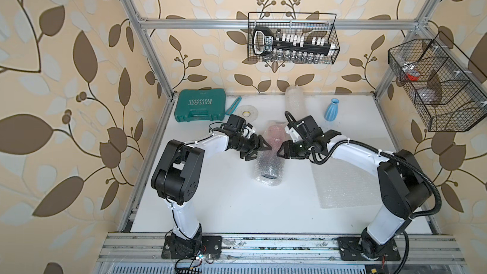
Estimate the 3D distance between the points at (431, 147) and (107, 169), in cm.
125.5
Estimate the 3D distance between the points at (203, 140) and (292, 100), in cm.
60.7
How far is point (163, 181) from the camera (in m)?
0.508
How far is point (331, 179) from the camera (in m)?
0.915
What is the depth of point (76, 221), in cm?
65.7
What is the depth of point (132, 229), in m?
0.806
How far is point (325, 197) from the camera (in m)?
0.865
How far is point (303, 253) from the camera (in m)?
0.745
